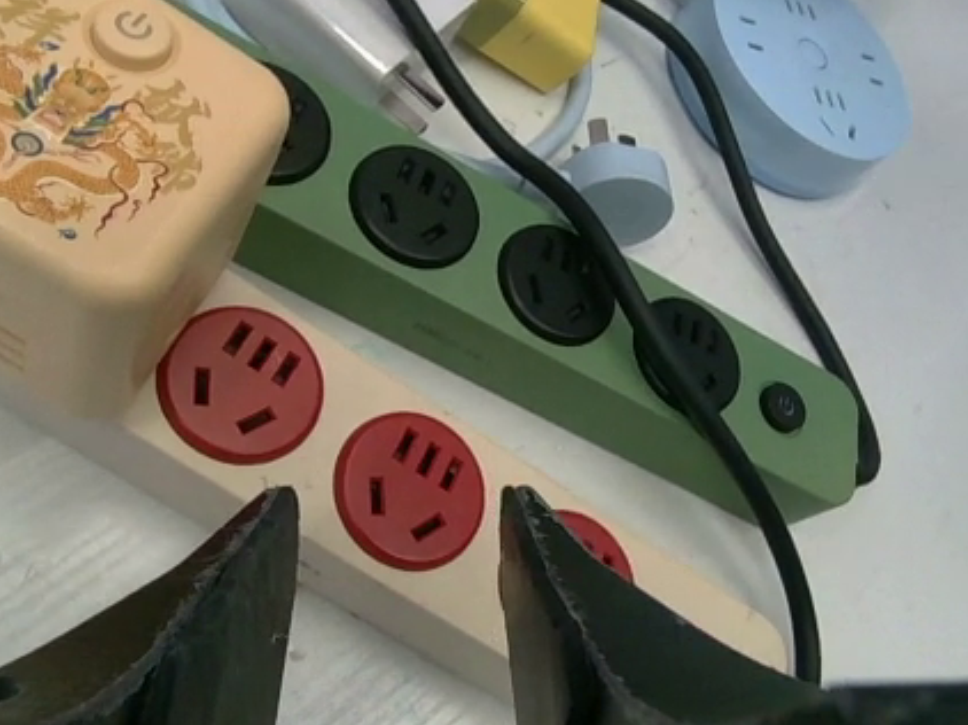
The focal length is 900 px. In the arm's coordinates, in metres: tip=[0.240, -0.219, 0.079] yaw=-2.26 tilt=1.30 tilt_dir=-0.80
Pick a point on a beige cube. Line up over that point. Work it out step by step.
Beige cube: at (47, 154)
Going straight down, the gripper lands at: (320, 555)
Error right in the picture ~ -0.062 m
Error up in the picture ~ 0.041 m
Picture right, in the arm's axes = (cos(yaw), sin(yaw)) = (cos(-2.26), sin(-2.26)) = (-0.636, -0.772)
Picture up, in the arm's axes = (-sin(yaw), cos(yaw)) = (0.772, -0.636)
Move = error right * picture right + error up * picture up = -0.062 * (-0.636, -0.772) + 0.041 * (0.772, -0.636) = (0.071, 0.022) m
Goal = tip + move = (0.240, -0.219) + (0.071, 0.022) = (0.311, -0.197) m
Distance to move = sqrt(0.071**2 + 0.022**2) = 0.074 m
Lined up to begin with (within 0.02 m)? 0.074 >= 0.02, so no
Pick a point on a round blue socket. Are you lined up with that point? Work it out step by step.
Round blue socket: at (810, 81)
Going straight down, the gripper lands at: (320, 555)
Error right in the picture ~ 0.183 m
Error up in the picture ~ 0.198 m
Picture right, in the arm's axes = (cos(yaw), sin(yaw)) = (cos(-2.26), sin(-2.26)) = (-0.636, -0.772)
Picture up, in the arm's axes = (-sin(yaw), cos(yaw)) = (0.772, -0.636)
Move = error right * picture right + error up * picture up = 0.183 * (-0.636, -0.772) + 0.198 * (0.772, -0.636) = (0.036, -0.267) m
Goal = tip + move = (0.240, -0.219) + (0.036, -0.267) = (0.276, -0.486) m
Distance to move = sqrt(0.036**2 + (-0.267)**2) = 0.269 m
Lined up (within 0.02 m)? 0.269 >= 0.02, so no
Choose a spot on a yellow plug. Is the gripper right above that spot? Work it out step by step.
Yellow plug: at (535, 17)
Going straight down, the gripper lands at: (320, 555)
Error right in the picture ~ 0.060 m
Error up in the picture ~ 0.176 m
Picture right, in the arm's axes = (cos(yaw), sin(yaw)) = (cos(-2.26), sin(-2.26)) = (-0.636, -0.772)
Picture up, in the arm's axes = (-sin(yaw), cos(yaw)) = (0.772, -0.636)
Move = error right * picture right + error up * picture up = 0.060 * (-0.636, -0.772) + 0.176 * (0.772, -0.636) = (0.098, -0.158) m
Goal = tip + move = (0.240, -0.219) + (0.098, -0.158) = (0.338, -0.377) m
Distance to move = sqrt(0.098**2 + (-0.158)**2) = 0.186 m
Lined up (within 0.02 m)? 0.186 >= 0.02, so no
